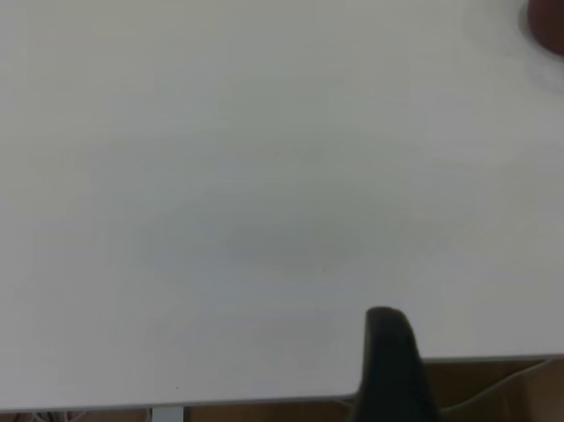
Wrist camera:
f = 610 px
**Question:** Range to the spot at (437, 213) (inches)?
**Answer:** 19.9 in, roughly.

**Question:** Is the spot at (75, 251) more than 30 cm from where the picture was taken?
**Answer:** Yes

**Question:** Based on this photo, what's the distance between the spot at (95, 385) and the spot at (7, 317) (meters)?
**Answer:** Estimated: 0.088 m.

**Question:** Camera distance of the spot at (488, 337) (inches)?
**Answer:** It's about 18.2 in away.

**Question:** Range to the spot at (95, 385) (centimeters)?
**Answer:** Its depth is about 45.0 cm.

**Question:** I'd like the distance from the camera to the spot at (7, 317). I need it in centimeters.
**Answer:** The depth is 47.1 cm.

